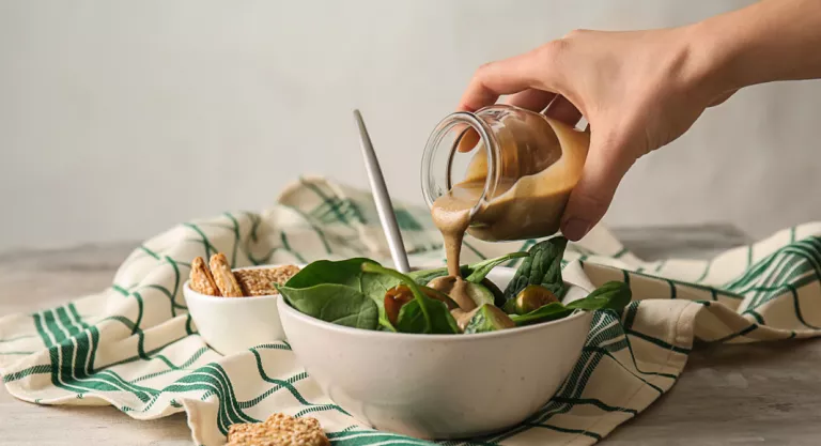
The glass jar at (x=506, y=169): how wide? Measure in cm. 7.1 centimetres
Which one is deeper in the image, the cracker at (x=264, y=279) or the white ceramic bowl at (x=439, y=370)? the cracker
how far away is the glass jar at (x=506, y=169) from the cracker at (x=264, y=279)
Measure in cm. 19.6 centimetres
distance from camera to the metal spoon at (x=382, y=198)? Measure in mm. 760 millimetres
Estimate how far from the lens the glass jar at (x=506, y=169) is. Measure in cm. 68.5 centimetres
